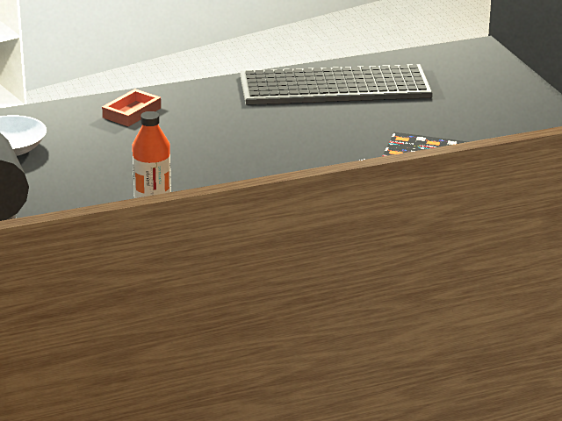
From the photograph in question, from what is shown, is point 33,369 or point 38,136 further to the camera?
point 38,136

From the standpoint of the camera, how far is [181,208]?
6.861ft

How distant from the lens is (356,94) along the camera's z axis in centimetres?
313.7

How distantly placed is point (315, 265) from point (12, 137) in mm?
967

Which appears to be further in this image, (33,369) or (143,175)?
(143,175)

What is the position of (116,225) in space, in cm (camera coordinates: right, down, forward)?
(-20.6, 1.9, 206.9)

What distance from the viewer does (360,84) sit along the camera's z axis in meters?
3.168

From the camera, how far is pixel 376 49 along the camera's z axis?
5.553m

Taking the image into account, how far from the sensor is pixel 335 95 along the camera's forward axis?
3.133 meters

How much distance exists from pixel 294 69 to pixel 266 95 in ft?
0.412

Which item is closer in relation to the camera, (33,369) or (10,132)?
(33,369)

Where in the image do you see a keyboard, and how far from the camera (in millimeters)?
(335, 84), 3167 millimeters

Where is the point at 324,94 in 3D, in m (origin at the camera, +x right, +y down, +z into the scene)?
(0.083, -0.221, 3.136)

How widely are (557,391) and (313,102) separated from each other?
2.902 feet

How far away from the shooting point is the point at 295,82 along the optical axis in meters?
3.176

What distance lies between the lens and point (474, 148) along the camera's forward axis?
7.255 ft

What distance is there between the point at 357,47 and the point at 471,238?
3334mm

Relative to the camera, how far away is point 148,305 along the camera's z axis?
2144 millimetres
